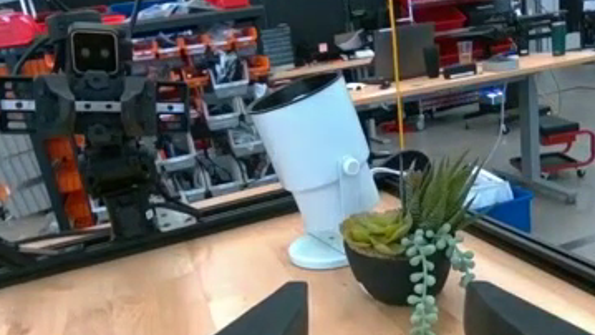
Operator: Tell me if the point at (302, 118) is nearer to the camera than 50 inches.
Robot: Yes.
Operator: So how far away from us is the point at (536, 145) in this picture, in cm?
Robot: 304.5 centimetres.
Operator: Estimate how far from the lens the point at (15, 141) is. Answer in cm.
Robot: 259.6 centimetres.
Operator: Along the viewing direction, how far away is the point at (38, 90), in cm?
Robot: 52.7 centimetres.
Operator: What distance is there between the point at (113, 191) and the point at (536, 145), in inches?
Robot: 112.0 inches.
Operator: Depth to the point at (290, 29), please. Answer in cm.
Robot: 483.9 centimetres.
